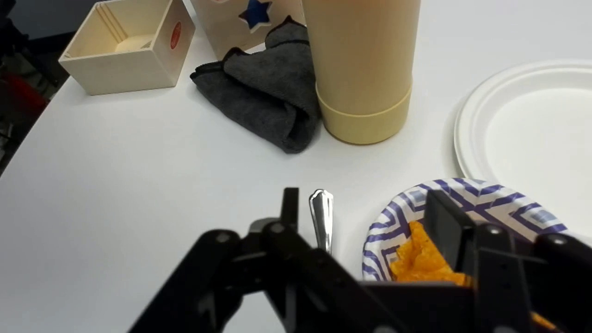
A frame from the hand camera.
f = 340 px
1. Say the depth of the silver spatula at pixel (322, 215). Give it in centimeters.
about 31 cm
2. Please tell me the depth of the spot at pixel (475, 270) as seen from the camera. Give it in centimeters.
about 9 cm
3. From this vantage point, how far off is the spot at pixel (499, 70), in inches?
about 15 in
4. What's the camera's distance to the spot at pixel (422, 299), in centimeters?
about 9 cm
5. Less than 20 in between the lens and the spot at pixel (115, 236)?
yes
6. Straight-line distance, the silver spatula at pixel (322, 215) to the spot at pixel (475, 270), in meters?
about 0.22 m
